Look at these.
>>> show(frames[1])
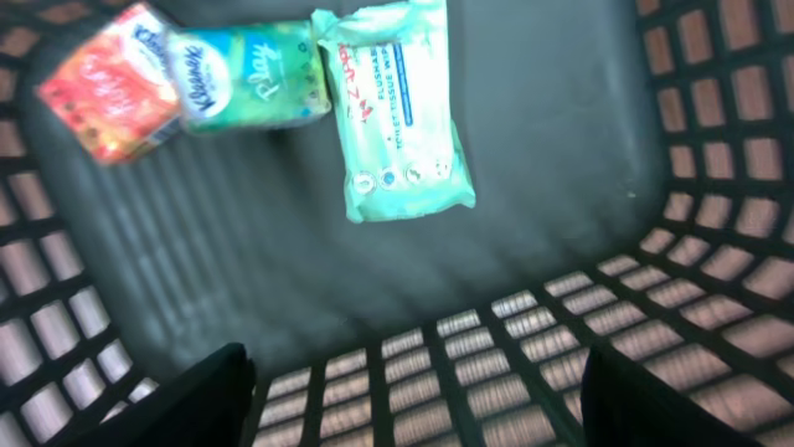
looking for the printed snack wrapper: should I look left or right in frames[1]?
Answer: left
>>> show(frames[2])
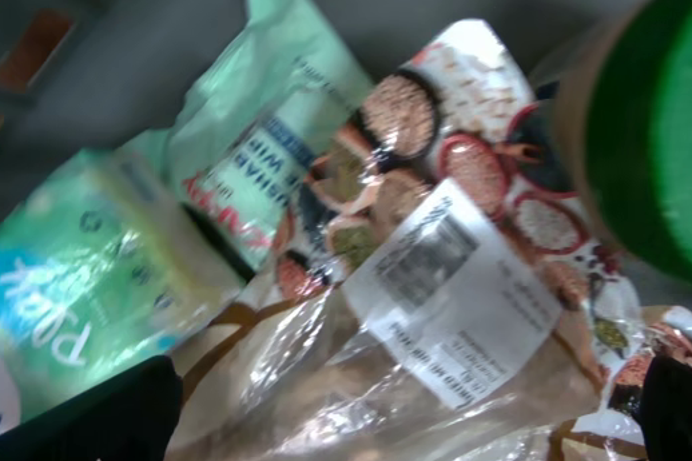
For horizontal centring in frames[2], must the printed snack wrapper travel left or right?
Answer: left
